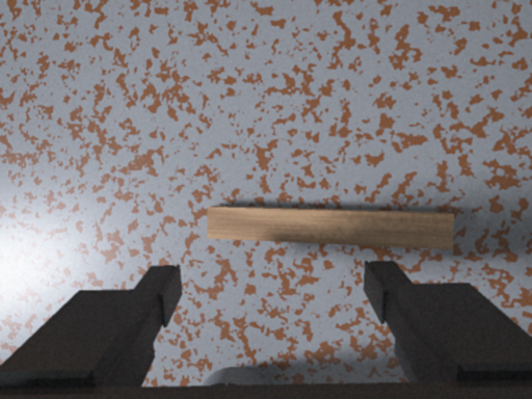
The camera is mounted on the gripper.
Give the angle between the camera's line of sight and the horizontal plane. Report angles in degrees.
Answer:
Approx. 79 deg
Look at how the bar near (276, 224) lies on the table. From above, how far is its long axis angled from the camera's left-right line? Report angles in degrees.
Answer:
Approx. 1 deg
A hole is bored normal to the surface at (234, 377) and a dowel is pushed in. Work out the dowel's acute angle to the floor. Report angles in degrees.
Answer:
Approx. 0 deg
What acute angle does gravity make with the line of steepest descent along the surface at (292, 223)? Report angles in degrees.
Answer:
Approx. 90 deg
